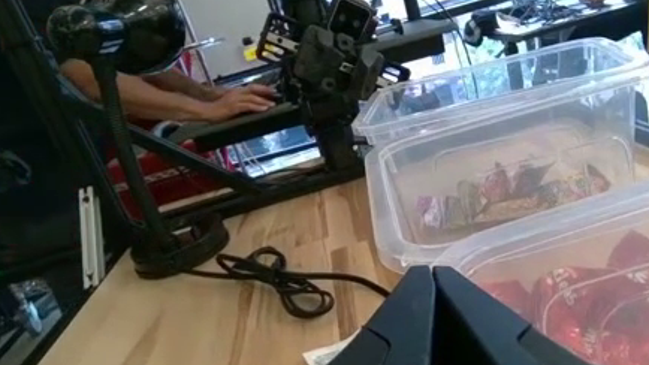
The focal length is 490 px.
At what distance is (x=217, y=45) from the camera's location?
303.1cm

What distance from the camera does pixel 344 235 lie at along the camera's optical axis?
1.922 ft

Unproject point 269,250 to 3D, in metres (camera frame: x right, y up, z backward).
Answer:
(-0.062, -0.081, -0.587)

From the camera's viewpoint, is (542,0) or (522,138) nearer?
(522,138)

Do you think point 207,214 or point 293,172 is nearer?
point 207,214

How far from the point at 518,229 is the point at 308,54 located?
1.381 ft

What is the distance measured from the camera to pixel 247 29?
2995mm

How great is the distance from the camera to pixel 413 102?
0.52m

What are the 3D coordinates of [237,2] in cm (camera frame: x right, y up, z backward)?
(-49.3, 104.1, -294.8)

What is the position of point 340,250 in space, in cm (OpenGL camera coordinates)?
(1.9, -7.7, -55.1)

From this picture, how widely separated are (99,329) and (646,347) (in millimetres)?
526

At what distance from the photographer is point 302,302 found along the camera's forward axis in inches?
18.24

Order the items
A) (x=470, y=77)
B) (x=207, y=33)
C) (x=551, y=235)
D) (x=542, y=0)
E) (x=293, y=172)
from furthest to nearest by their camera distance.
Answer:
(x=207, y=33), (x=542, y=0), (x=293, y=172), (x=470, y=77), (x=551, y=235)

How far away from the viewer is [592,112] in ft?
1.14

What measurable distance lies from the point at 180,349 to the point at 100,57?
32.6 cm

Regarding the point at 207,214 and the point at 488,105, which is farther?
the point at 207,214

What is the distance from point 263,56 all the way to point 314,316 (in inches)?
11.92

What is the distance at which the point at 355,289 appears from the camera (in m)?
0.46

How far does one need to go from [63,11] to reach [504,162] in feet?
1.58

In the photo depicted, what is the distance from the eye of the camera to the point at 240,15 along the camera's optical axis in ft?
9.76

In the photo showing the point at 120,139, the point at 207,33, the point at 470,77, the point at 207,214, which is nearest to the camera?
the point at 470,77

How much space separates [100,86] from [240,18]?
255.1 cm

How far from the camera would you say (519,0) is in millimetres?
2729
